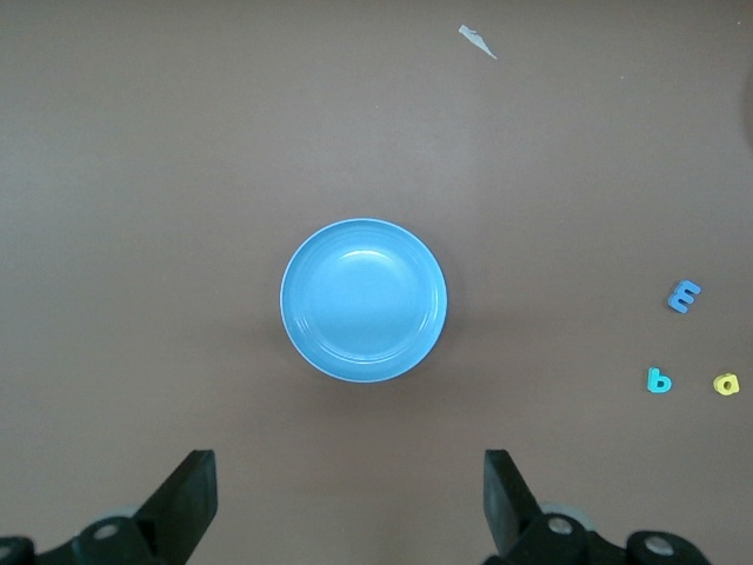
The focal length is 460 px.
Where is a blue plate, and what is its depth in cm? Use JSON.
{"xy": [362, 300], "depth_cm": 55.8}
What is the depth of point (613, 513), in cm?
59.5
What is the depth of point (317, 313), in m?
0.560
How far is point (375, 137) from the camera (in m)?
0.536
